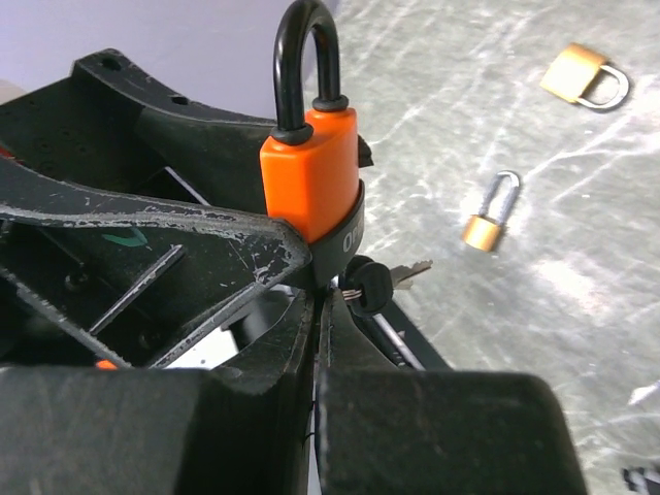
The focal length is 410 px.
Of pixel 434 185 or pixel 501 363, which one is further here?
pixel 434 185

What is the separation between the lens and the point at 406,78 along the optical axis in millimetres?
438

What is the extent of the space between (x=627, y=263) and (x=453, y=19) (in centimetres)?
27.4

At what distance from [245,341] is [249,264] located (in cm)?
32.6

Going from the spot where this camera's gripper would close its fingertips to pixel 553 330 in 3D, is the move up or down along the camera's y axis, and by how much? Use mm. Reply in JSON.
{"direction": "down", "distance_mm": 53}

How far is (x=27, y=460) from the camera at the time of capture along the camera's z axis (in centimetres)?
3.0

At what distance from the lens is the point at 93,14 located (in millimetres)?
411

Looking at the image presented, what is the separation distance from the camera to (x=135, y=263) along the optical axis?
123 mm

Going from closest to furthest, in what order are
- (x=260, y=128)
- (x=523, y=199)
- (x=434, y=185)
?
(x=260, y=128), (x=523, y=199), (x=434, y=185)

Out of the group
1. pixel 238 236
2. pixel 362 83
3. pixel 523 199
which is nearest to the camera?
pixel 238 236

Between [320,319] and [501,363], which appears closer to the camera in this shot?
[320,319]

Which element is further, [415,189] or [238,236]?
[415,189]

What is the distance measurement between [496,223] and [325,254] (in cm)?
29.3

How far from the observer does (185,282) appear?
0.399 ft

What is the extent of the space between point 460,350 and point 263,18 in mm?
457

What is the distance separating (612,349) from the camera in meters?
0.31

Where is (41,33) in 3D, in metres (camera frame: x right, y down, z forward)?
(-0.293, -0.210, 0.397)

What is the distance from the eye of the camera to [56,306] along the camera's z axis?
0.12 metres

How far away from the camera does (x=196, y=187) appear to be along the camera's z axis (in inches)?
6.75

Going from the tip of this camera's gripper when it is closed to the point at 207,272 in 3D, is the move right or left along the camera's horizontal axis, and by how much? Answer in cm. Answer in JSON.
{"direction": "left", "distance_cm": 3.2}

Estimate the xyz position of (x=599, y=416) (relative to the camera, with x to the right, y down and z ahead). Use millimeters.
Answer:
(206, 134, 315)

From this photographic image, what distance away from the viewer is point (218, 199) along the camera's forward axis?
0.560 ft

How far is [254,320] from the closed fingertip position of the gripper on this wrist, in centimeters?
28.8

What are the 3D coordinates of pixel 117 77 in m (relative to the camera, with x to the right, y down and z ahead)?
(-0.088, -0.067, 0.160)

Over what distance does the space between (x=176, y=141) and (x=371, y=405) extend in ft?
0.50

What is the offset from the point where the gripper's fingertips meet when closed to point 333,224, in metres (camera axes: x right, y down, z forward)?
(0.004, -0.024, -0.033)

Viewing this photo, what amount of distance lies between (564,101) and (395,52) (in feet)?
0.65
